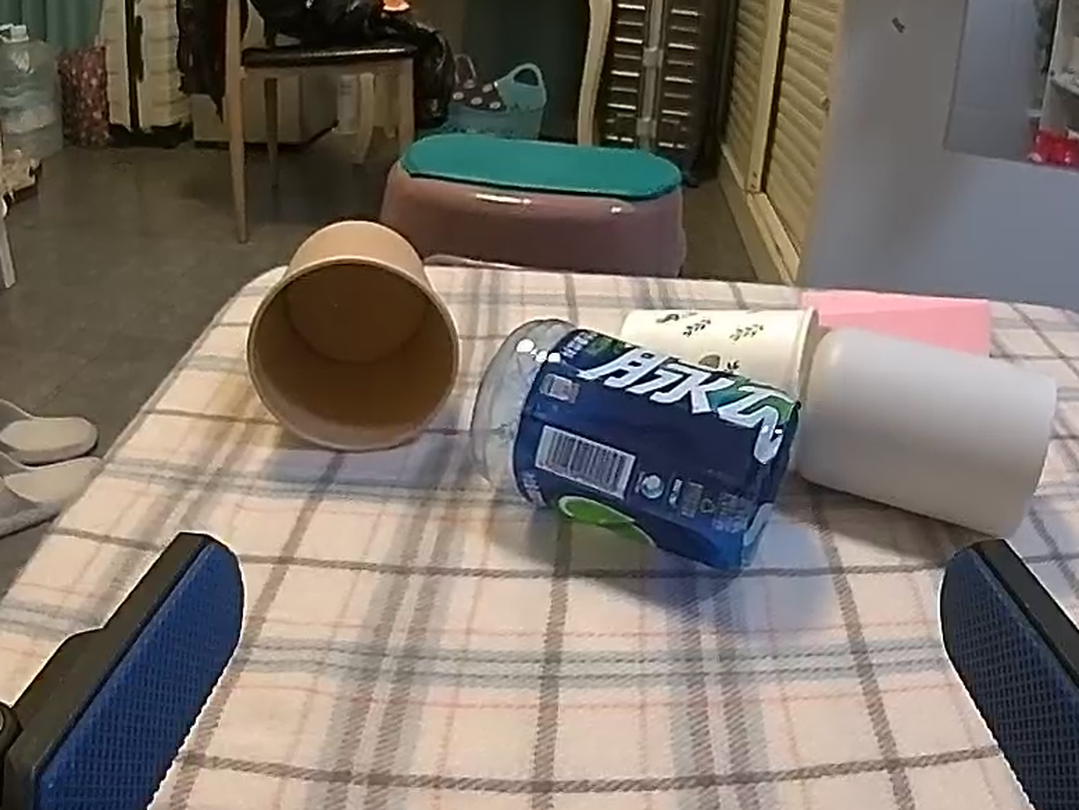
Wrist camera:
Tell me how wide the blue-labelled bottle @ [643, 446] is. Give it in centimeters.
roughly 6.7 centimeters

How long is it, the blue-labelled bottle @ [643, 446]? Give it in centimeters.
roughly 11.4 centimeters

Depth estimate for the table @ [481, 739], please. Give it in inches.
roughly 9.0 inches

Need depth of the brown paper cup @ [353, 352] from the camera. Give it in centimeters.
roughly 38.0 centimeters

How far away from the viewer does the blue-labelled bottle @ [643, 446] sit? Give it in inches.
roughly 11.3 inches

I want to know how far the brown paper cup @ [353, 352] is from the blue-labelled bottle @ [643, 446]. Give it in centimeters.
roughly 15.8 centimeters

